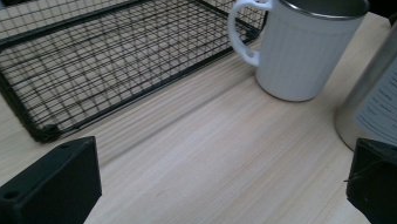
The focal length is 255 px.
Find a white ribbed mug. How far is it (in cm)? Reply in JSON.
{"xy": [304, 45], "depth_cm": 23.3}
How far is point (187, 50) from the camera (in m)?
0.344
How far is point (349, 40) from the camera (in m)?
0.241
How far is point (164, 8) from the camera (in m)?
0.422
